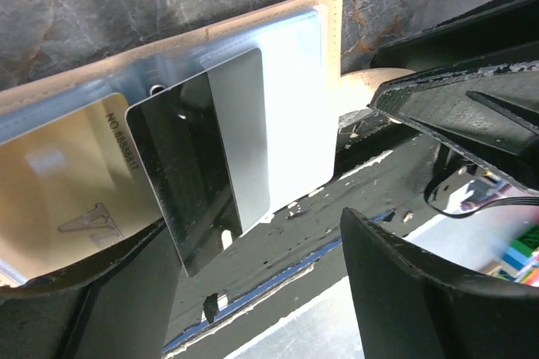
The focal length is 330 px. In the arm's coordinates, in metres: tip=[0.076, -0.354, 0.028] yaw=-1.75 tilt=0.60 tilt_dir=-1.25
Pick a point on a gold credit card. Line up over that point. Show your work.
Gold credit card: at (47, 198)
Spot straight below the gripper: (250, 203)
Gap right in the picture: about -0.073 m
Gap up in the picture: about 0.034 m
Picture right, in the arm's axes = (cos(yaw), sin(yaw)) = (cos(-1.75), sin(-1.75)) = (-0.178, -0.984)
Picture up, in the arm's axes = (-sin(yaw), cos(yaw)) = (0.984, -0.178)
Move = gap right * picture right + gap up * picture up = -0.073 * (-0.178, -0.984) + 0.034 * (0.984, -0.178) = (0.046, 0.066) m
Goal = tip + move = (0.076, -0.354) + (0.046, 0.066) = (0.122, -0.288) m
Length of the move = sqrt(0.046^2 + 0.066^2) = 0.080 m
Lined up before the move (within 0.02 m)? 0.080 >= 0.02, so no
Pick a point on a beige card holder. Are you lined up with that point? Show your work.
Beige card holder: at (79, 170)
Spot straight below the gripper: (250, 203)
Gap right in the picture: about -0.062 m
Gap up in the picture: about 0.042 m
Picture right, in the arm's axes = (cos(yaw), sin(yaw)) = (cos(-1.75), sin(-1.75)) = (-0.178, -0.984)
Picture up, in the arm's axes = (-sin(yaw), cos(yaw)) = (0.984, -0.178)
Move = gap right * picture right + gap up * picture up = -0.062 * (-0.178, -0.984) + 0.042 * (0.984, -0.178) = (0.052, 0.054) m
Goal = tip + move = (0.076, -0.354) + (0.052, 0.054) = (0.128, -0.300) m
Length of the move = sqrt(0.052^2 + 0.054^2) = 0.075 m
Lined up (within 0.02 m)? 0.075 >= 0.02, so no
